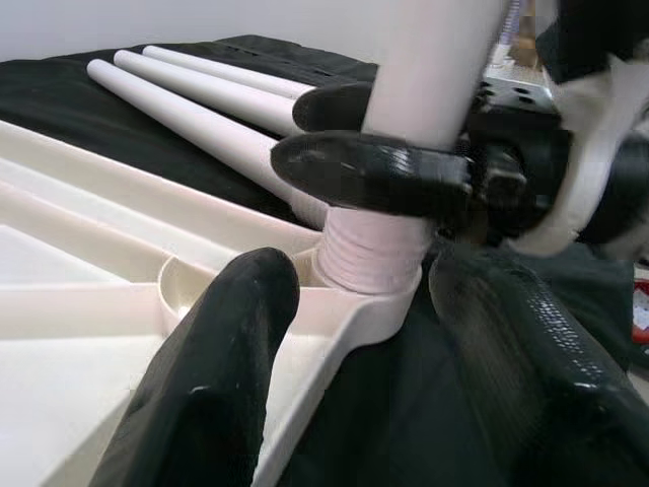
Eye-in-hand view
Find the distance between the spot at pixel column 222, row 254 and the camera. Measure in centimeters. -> 24.3
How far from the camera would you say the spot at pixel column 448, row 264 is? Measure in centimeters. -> 9.0
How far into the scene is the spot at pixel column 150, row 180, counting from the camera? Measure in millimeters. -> 257
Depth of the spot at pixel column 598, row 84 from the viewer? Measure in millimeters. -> 121
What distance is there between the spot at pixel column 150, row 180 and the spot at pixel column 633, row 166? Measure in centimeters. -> 24.3
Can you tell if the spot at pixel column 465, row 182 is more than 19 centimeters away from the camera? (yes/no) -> no
